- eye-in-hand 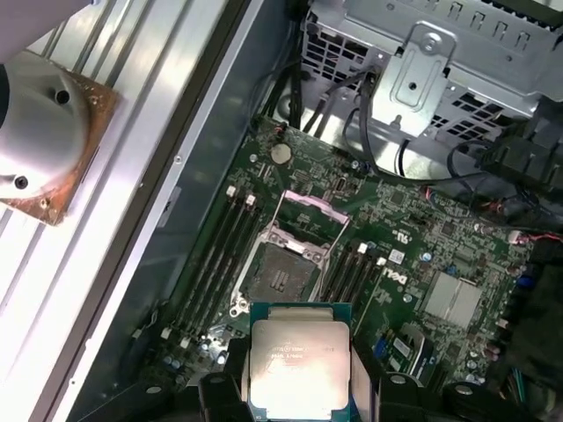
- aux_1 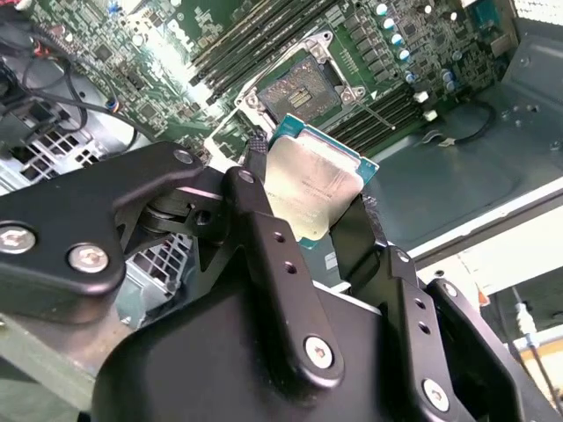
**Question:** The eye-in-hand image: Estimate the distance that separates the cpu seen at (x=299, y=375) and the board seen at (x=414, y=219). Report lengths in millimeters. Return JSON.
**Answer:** {"answer_mm": 236}

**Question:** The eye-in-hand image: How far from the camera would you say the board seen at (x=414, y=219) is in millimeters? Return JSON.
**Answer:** {"answer_mm": 340}

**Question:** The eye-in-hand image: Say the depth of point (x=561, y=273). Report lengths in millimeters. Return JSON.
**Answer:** {"answer_mm": 294}

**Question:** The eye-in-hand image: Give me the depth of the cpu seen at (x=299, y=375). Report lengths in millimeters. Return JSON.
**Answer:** {"answer_mm": 149}

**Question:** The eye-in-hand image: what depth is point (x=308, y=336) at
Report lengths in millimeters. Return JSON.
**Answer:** {"answer_mm": 150}

